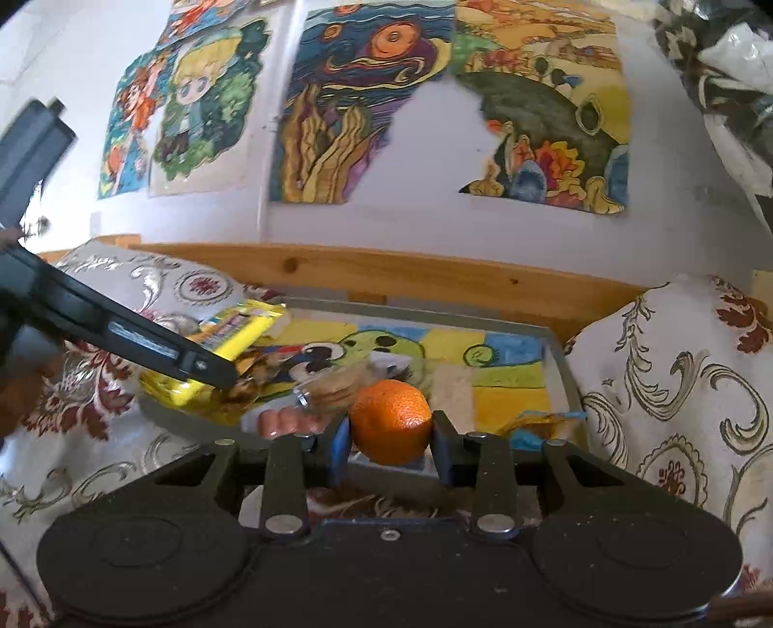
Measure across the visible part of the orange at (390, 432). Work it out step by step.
True size ≈ 3.3 cm
Opposite edges: (390, 379), (390, 464)
Size in the image = 464 - 379 = 85 px
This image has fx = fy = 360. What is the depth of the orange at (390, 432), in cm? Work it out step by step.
Depth = focal length · true size / size in the image = 360 · 3.3 / 85 = 14.0 cm
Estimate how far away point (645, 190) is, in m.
0.387
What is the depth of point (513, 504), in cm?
6.2
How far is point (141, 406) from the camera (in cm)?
28.0
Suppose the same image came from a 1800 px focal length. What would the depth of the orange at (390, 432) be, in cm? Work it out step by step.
Depth = focal length · true size / size in the image = 1800 · 3.3 / 85 = 69.9 cm
